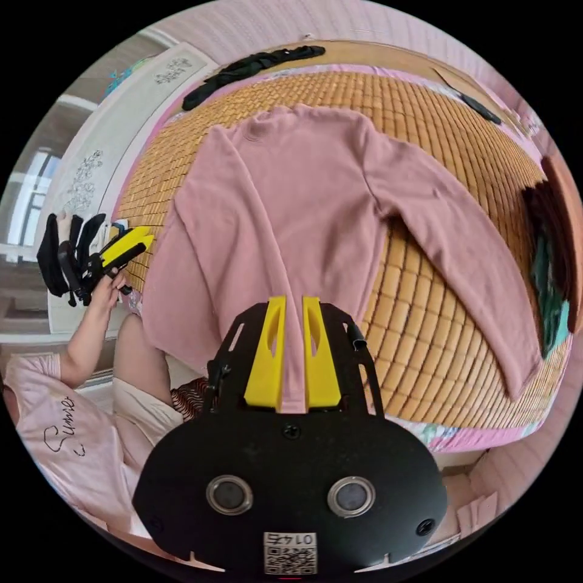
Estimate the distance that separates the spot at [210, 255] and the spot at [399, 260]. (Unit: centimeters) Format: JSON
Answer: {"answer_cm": 30.6}
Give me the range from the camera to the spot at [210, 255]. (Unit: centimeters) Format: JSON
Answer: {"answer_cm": 28.2}
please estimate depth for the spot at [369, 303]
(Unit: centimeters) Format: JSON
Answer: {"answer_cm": 21.3}
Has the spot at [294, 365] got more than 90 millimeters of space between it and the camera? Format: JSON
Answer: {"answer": true}
